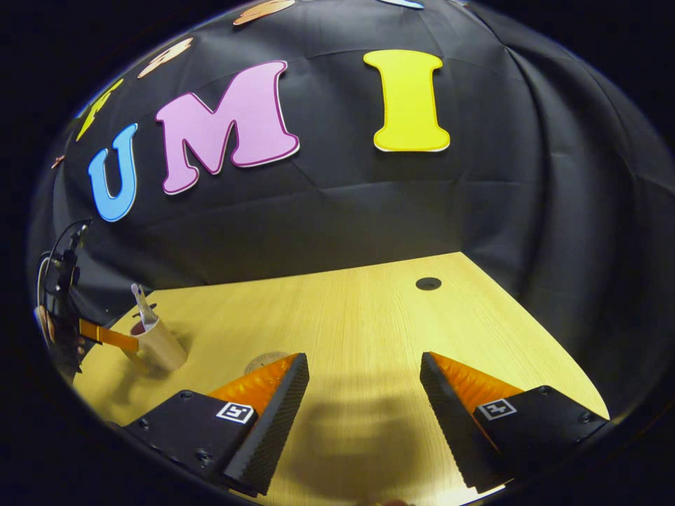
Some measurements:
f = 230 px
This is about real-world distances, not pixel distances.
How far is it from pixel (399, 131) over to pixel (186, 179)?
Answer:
19.4 inches
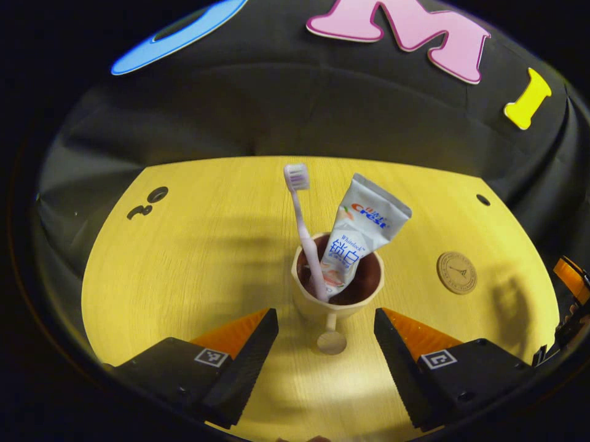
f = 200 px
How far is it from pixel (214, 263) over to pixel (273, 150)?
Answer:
11.7 inches
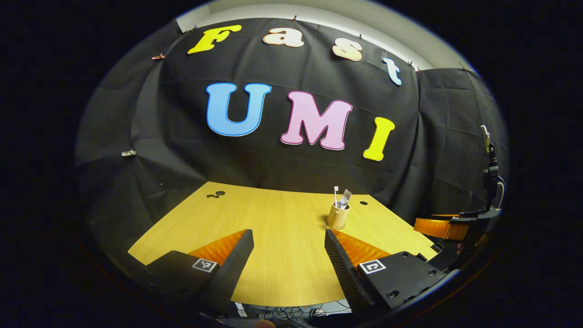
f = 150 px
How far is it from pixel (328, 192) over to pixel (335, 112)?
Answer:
21.7 inches
